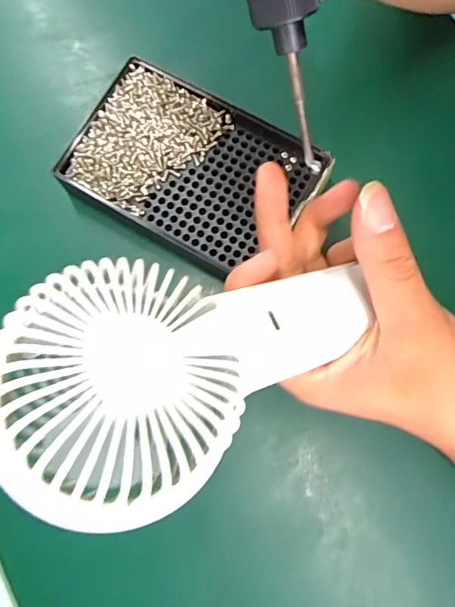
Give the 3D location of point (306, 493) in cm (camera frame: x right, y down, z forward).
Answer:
(4.3, 10.4, 23.3)

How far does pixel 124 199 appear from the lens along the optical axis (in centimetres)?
24.9

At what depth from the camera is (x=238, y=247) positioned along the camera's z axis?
243mm

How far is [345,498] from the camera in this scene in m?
0.230

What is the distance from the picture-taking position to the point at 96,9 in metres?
0.289

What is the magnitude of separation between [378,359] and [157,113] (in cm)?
18.6

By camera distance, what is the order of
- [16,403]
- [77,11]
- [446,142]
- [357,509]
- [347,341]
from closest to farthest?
1. [16,403]
2. [347,341]
3. [357,509]
4. [446,142]
5. [77,11]

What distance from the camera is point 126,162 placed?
0.250 m

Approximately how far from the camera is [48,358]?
0.133 meters

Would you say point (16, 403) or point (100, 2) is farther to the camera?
point (100, 2)

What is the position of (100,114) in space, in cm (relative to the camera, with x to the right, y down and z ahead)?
(-7.5, -11.2, 25.2)

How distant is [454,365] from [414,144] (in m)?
0.155

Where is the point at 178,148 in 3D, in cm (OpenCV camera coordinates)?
(-2.9, -9.1, 25.2)

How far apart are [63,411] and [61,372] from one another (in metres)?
0.012

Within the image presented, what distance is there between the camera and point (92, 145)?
0.821 feet

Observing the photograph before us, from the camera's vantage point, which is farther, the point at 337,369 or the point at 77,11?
the point at 77,11

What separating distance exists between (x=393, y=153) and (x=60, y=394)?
0.233 m

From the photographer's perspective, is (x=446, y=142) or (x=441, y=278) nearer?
(x=441, y=278)

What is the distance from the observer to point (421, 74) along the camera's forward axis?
0.264m

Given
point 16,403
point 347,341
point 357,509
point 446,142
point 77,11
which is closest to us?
point 16,403

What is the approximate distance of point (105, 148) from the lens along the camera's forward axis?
0.821ft

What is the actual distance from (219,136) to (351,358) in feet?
0.508

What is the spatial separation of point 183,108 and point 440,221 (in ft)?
0.539
